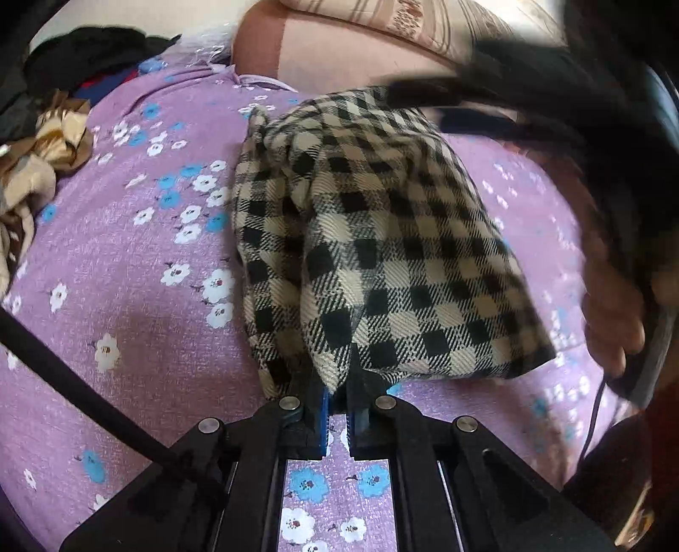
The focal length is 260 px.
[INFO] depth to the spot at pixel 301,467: 0.127 metres
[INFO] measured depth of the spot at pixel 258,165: 0.183 metres
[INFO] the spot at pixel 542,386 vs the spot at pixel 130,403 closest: The spot at pixel 130,403
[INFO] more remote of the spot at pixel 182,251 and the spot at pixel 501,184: The spot at pixel 501,184
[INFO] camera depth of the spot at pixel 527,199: 0.409 metres
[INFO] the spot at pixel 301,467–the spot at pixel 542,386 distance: 0.249 metres
